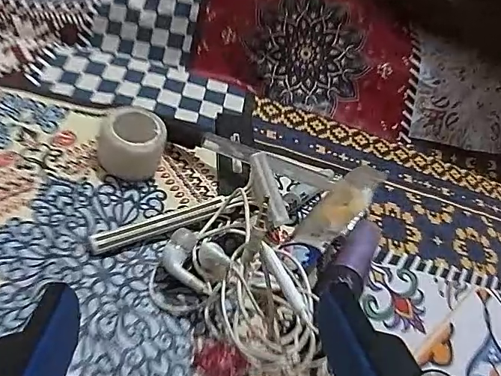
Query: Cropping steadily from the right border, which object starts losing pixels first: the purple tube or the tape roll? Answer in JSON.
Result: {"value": "the purple tube"}
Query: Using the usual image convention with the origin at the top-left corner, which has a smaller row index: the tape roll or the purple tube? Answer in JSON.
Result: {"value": "the tape roll"}
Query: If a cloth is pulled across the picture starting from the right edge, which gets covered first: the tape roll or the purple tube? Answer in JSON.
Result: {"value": "the purple tube"}
